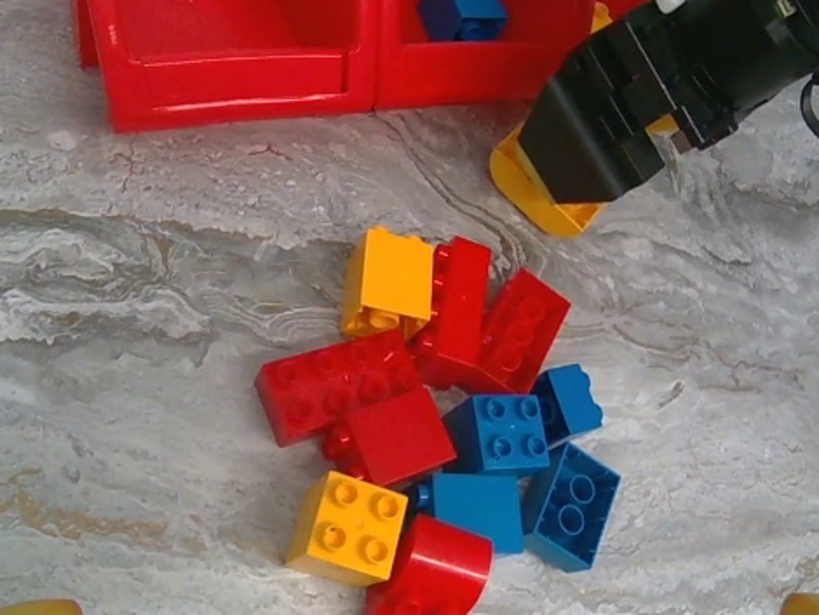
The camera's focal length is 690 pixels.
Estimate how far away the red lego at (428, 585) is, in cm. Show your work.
Physical size ~ 3.4 cm
Opposite edges: (393, 562), (467, 611)
Apparent size = sqrt((467 - 393)**2 + (611 - 562)**2) = 89 px
Depth = focal length * physical size / apparent size = 690 * 3.4 / 89 = 26.4 cm
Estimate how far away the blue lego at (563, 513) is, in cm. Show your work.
Physical size ~ 5.2 cm
Opposite edges: (547, 562), (584, 453)
Apparent size = sqrt((584 - 547)**2 + (562 - 453)**2) = 115 px
Depth = focal length * physical size / apparent size = 690 * 5.2 / 115 = 31.2 cm
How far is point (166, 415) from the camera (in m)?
0.271
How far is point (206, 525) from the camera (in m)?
0.262
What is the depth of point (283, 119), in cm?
34.1
